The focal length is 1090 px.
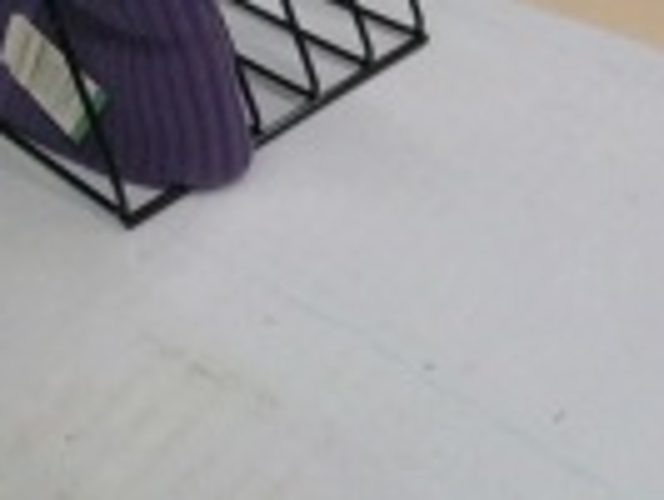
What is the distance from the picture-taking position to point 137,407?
0.304 m

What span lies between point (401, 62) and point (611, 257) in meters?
0.127

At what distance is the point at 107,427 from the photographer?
299 millimetres

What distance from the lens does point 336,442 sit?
299mm

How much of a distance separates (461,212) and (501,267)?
0.091 ft

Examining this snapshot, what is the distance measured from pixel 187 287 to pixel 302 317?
38 mm

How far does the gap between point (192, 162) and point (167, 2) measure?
58 mm

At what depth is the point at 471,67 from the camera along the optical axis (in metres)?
0.437

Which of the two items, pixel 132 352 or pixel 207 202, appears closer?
pixel 132 352

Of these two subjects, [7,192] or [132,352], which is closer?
[132,352]

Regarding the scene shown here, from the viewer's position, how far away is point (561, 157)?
0.394 meters

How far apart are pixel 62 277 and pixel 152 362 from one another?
48 mm

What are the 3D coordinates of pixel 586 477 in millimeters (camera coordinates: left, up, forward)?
(-65, -59, 294)

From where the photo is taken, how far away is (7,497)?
28.1cm

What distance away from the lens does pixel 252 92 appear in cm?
41.7

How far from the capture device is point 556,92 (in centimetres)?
42.4

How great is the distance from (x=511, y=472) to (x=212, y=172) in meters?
0.142

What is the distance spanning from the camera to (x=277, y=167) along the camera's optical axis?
385 millimetres

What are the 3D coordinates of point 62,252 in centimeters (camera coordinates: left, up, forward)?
(8.9, -0.1, 35.0)

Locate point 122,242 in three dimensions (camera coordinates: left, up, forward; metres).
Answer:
(0.070, 0.003, 0.355)

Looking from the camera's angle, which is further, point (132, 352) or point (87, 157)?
point (87, 157)
